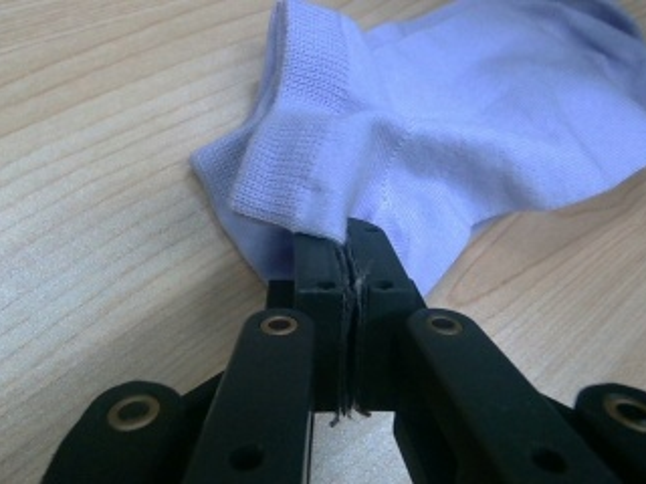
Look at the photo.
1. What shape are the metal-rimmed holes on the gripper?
Round, like small rings.
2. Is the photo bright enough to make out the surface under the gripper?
Yes, the light is good enough to see the wood grain of the surface.
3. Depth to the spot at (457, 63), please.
Close to 16.2 cm.
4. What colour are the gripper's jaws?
The gripper's jaws are black.
